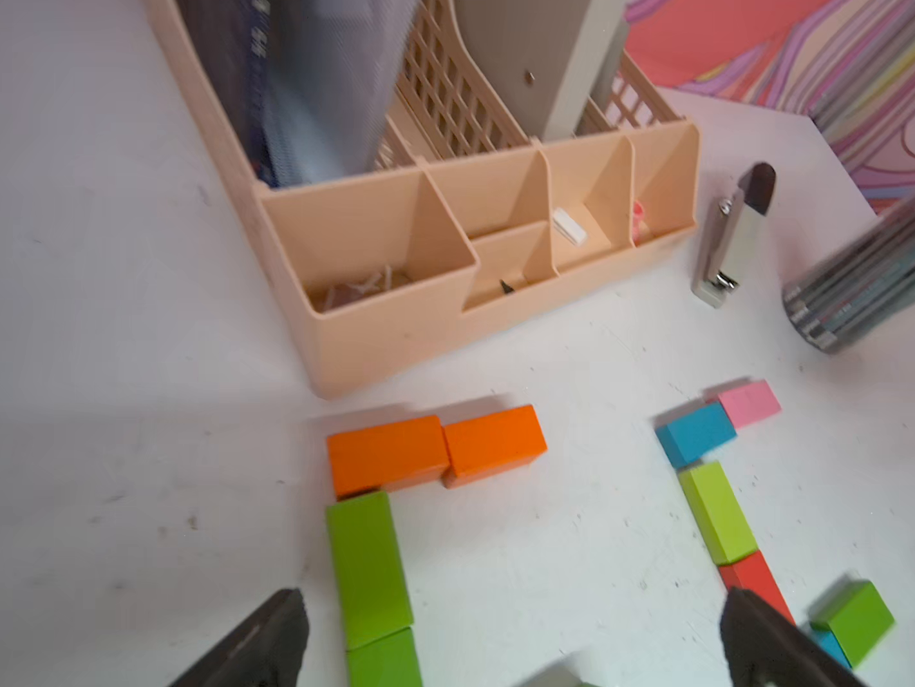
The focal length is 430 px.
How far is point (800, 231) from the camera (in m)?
0.508
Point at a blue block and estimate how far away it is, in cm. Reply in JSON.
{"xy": [702, 429], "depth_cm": 31.5}
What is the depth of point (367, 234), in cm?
24.3
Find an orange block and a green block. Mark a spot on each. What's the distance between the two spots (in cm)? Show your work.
Orange block: pixel (496, 443), depth ≈ 24.3 cm
Green block: pixel (376, 611), depth ≈ 19.2 cm
Gap across the image ≈ 8.1 cm
Depth gap = 24.3 - 19.2 = 5.1 cm
Straight-line distance = √(gap across the image² + depth gap²) = √(8.1² + 5.1²) = 9.6 cm
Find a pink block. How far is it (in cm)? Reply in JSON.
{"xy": [749, 402], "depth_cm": 34.2}
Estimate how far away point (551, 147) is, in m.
0.267
